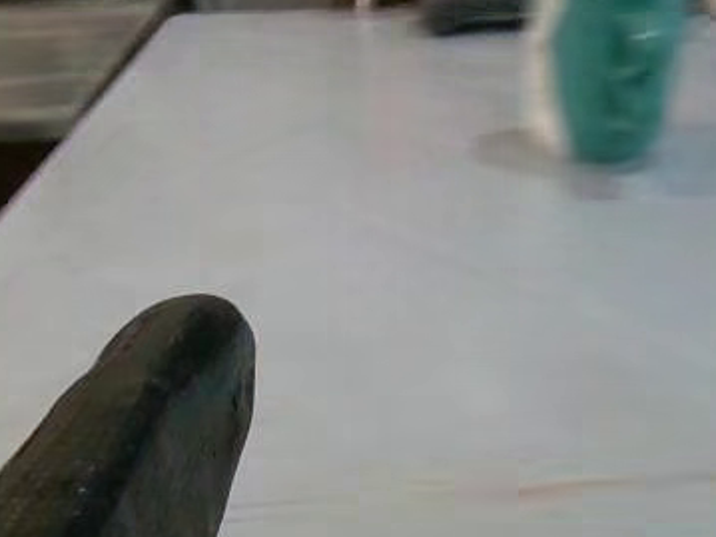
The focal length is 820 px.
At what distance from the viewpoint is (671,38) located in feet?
1.22

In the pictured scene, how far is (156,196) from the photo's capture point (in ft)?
1.35

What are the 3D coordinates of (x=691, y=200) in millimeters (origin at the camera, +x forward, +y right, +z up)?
(380, 162, 33)

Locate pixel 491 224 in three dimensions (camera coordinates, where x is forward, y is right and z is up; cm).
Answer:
(36.5, 6.1, 2.0)

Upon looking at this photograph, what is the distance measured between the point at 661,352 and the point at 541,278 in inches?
2.50

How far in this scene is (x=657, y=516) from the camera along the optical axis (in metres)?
0.20

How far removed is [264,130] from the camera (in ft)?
1.64

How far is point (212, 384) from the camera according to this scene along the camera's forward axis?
89mm

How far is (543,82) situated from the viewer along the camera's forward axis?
407mm

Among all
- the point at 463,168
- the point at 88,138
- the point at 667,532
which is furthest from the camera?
the point at 88,138

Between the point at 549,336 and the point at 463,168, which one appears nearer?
the point at 549,336

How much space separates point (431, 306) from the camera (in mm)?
302

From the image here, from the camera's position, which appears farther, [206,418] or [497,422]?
[497,422]

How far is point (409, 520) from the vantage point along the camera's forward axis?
8.09 inches

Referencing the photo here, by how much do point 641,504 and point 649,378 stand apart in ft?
0.19

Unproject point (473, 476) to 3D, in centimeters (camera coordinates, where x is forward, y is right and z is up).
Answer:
(21.9, 3.2, -5.7)

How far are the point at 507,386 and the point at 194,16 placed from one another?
0.67 meters

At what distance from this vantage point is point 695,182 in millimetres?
400

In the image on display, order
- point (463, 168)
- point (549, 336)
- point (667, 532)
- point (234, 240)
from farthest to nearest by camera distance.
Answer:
point (463, 168), point (234, 240), point (549, 336), point (667, 532)

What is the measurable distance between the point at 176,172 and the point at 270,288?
0.15m

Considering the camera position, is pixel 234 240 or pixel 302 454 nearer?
pixel 302 454

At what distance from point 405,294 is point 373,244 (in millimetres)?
46

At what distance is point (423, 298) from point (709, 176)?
0.648ft
